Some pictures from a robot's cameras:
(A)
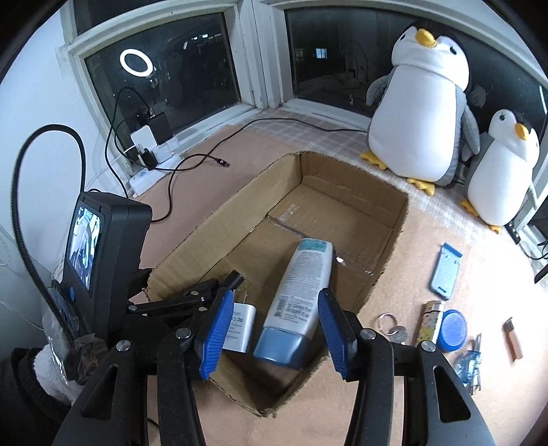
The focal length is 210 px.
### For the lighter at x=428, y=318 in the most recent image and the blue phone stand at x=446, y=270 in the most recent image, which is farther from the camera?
The blue phone stand, by depth.

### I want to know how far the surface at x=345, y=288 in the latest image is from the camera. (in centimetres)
Roughly 21.1 centimetres.

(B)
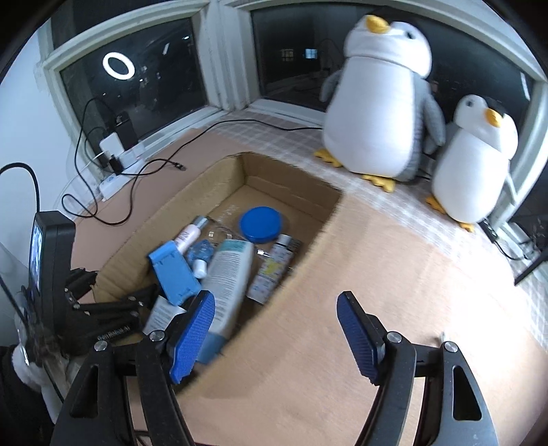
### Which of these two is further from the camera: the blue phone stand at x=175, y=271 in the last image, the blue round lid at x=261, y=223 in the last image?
It would be the blue round lid.

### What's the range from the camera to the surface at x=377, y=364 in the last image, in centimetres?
Depth: 6.1 centimetres.

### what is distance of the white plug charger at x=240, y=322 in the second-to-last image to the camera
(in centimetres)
17.9 centimetres or so.

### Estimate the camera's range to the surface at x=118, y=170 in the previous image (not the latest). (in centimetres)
Close to 33.4 centimetres.

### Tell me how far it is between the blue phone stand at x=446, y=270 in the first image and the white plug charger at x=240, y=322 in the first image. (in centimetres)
The distance is about 25.4 centimetres.

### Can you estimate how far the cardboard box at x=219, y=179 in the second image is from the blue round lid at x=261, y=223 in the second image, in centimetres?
approx 9.1 centimetres

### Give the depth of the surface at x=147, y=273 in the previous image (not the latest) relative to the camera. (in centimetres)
I'd say 18.6 centimetres.

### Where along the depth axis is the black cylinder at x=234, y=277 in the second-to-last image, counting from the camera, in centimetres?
21.6 centimetres.

